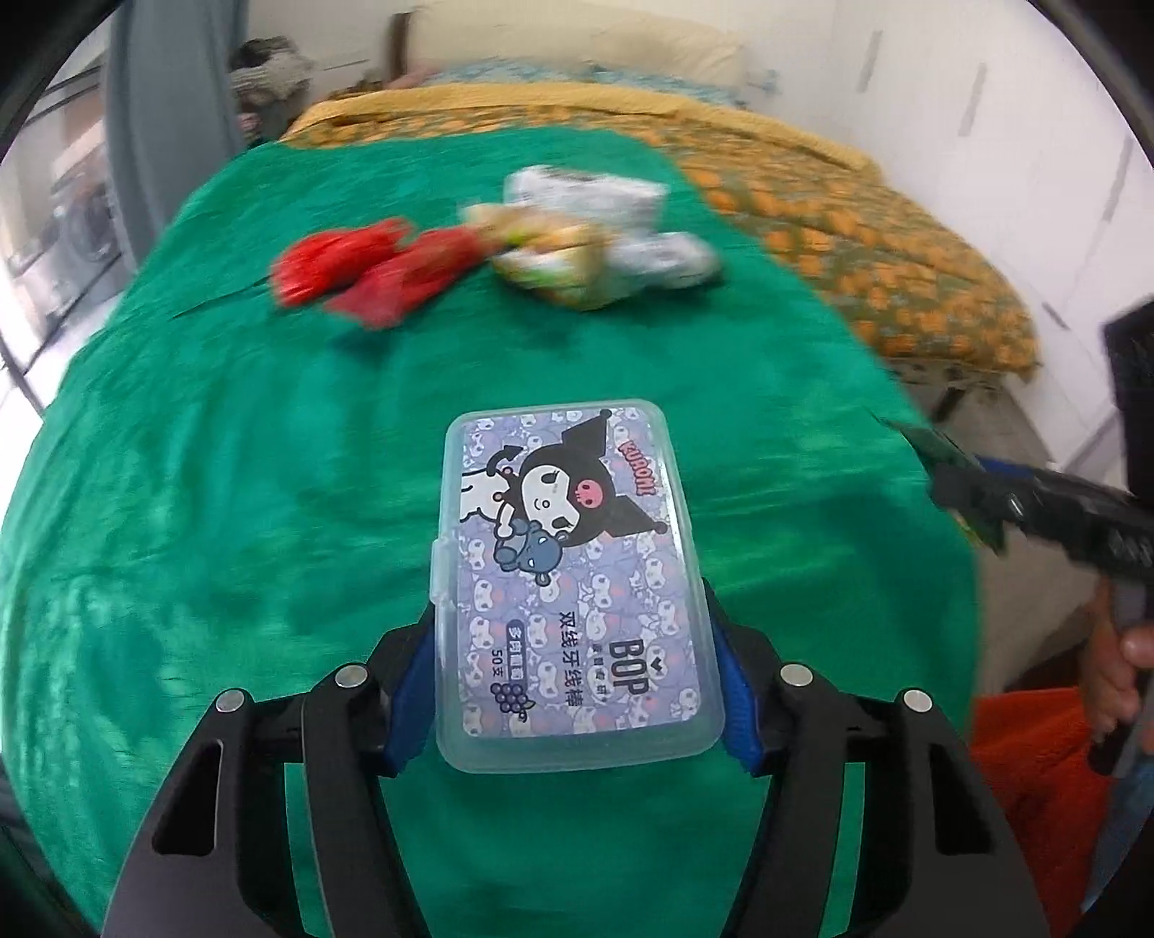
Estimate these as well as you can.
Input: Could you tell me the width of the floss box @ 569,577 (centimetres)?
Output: 6.0
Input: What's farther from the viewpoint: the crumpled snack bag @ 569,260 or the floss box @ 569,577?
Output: crumpled snack bag
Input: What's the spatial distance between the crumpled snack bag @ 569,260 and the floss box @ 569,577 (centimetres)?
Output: 16.8
